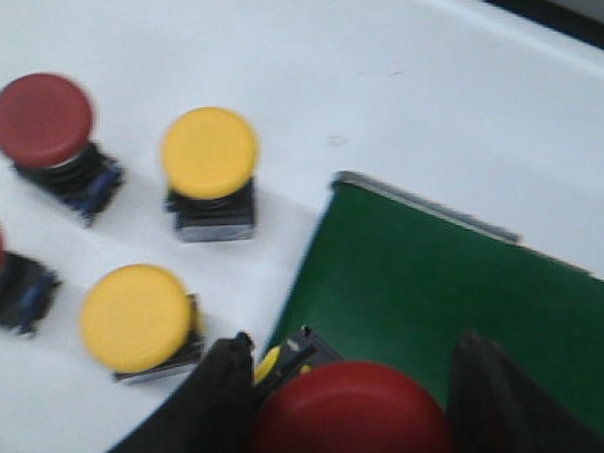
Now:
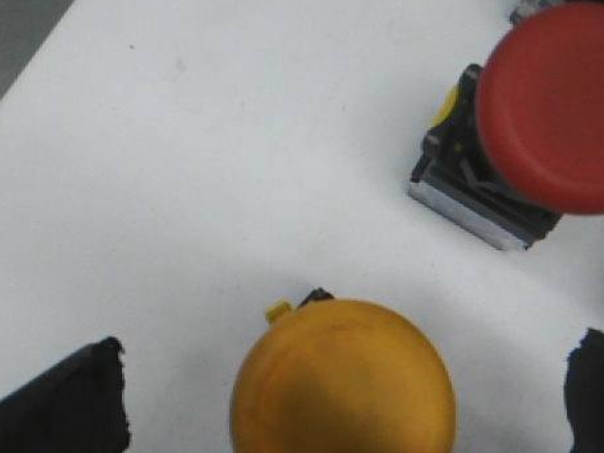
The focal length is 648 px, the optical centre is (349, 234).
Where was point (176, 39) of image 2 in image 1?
out of view
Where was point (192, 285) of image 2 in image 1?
out of view
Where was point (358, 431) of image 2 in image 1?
out of view
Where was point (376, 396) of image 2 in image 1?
out of view
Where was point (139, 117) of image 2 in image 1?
out of view
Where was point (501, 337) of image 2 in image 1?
[38, 393]
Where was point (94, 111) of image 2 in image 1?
out of view
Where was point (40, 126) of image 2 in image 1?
out of view
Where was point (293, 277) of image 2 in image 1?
out of view
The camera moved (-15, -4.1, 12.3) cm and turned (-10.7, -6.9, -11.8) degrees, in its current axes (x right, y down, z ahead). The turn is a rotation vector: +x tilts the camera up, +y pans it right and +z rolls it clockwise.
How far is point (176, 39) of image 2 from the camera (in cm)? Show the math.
In image 1: out of view, so can't triangulate
Depth ~ 18.9 cm
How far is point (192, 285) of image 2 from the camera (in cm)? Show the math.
In image 1: out of view, so can't triangulate
Depth ~ 18.2 cm
